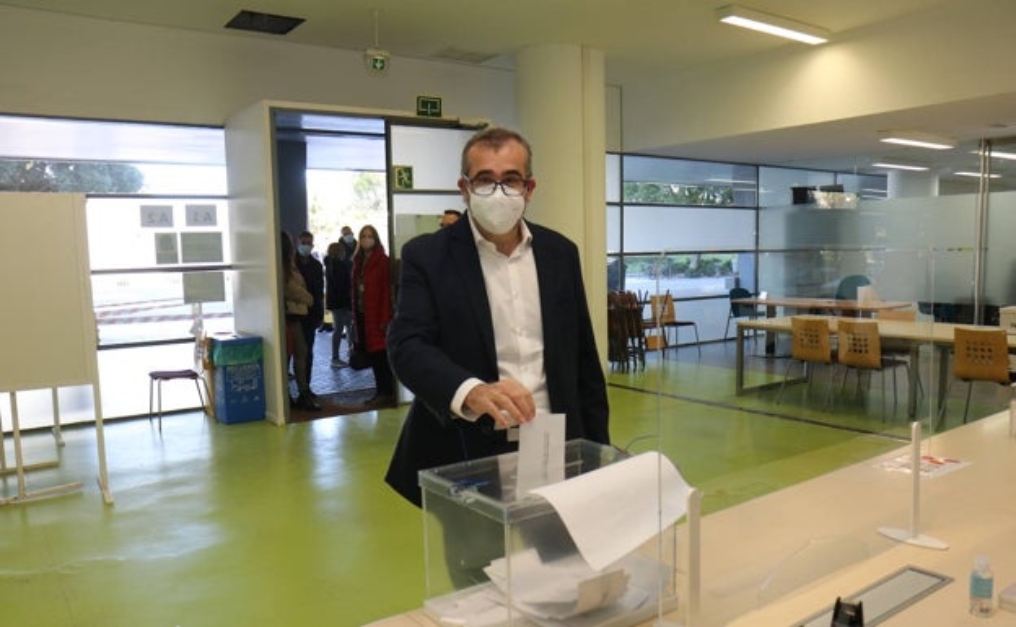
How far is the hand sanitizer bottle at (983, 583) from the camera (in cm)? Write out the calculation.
Edge pixels: (981, 556), (981, 617)
Real size ≈ 10.3 cm
Size in pixels = 617 - 556 = 61 px
Focal length ≈ 730 px
Distance = focal length × real size / size in pixels = 730 × 10.3 / 61 = 123.3 cm
